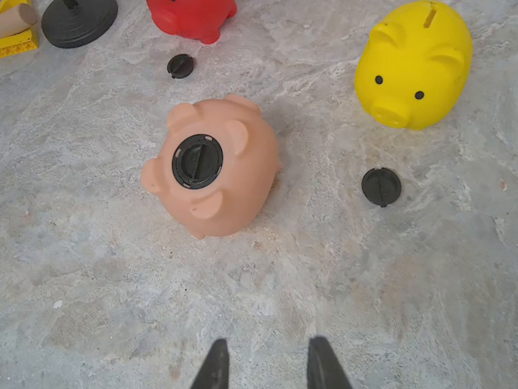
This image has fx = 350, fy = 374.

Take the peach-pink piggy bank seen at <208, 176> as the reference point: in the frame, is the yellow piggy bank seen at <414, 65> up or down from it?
up
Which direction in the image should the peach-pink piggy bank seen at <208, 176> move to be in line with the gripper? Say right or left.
right
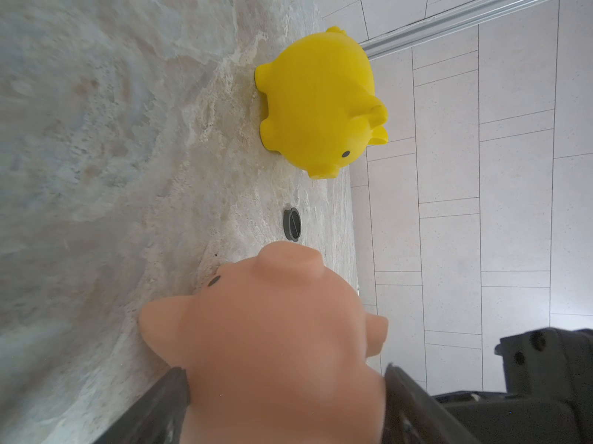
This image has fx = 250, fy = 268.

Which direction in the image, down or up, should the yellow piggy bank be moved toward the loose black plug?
down
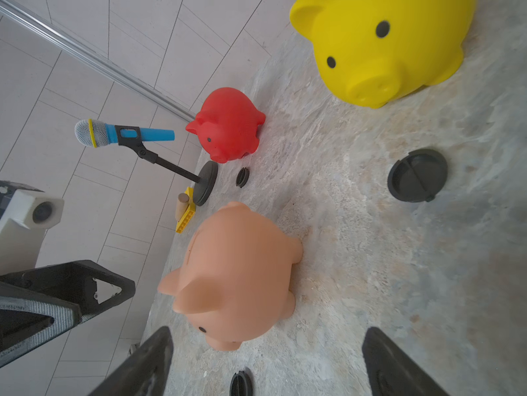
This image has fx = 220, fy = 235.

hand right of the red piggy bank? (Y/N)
Y
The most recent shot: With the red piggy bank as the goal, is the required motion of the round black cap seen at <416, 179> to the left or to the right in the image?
left
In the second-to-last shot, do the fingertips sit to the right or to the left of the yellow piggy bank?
left
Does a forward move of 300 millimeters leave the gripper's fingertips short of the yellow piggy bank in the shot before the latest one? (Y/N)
N
